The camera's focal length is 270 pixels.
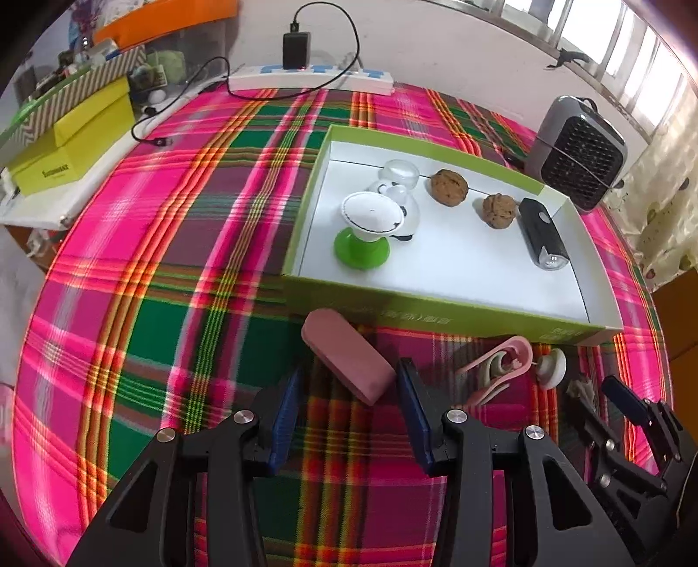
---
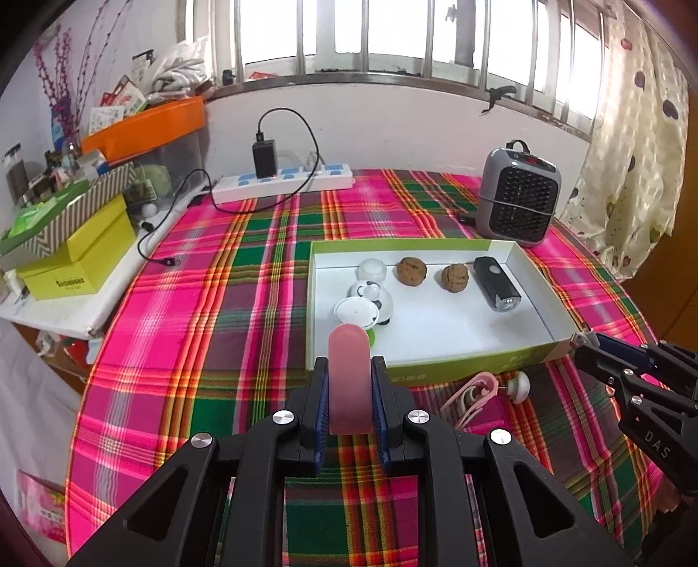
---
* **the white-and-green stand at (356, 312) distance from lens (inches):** 8
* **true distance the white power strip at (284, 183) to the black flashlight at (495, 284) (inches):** 14
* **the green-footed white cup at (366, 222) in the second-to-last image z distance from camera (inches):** 5
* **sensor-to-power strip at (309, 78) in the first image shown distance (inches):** 12
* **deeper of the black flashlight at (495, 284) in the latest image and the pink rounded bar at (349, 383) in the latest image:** black flashlight
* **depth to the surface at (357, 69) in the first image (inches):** 12
